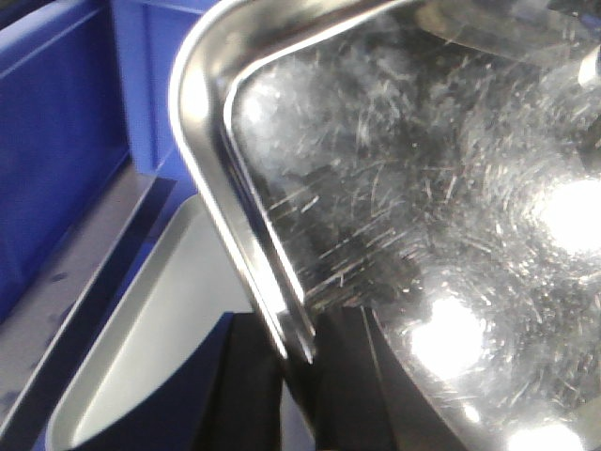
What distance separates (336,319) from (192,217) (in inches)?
13.06

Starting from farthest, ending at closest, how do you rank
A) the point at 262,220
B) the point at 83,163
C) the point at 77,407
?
the point at 83,163 > the point at 77,407 > the point at 262,220

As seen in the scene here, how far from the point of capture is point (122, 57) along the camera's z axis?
36.8 centimetres

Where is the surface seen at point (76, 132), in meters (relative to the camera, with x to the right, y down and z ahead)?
(-0.163, -0.056, 0.359)

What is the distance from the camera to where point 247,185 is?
13.9 cm

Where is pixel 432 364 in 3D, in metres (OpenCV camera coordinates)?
(0.042, 0.046, 0.137)

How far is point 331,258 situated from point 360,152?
0.04 meters

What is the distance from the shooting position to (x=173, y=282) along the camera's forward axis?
36.8 centimetres

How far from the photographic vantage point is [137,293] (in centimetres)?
35.1

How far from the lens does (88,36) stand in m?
0.34

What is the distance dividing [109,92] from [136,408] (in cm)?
36.4

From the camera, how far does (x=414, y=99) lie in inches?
5.86

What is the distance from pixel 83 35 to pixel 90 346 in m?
0.22

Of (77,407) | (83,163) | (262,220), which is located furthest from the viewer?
(83,163)

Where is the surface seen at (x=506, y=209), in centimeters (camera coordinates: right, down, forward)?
(6.9, 0.1, 14.8)

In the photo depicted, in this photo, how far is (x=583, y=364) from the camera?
144 millimetres

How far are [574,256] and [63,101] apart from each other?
32.7cm

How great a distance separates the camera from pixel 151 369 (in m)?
0.32

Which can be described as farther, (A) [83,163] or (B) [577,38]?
(A) [83,163]

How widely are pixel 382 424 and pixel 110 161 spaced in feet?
1.31

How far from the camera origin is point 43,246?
348mm

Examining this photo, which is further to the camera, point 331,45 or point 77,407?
point 77,407
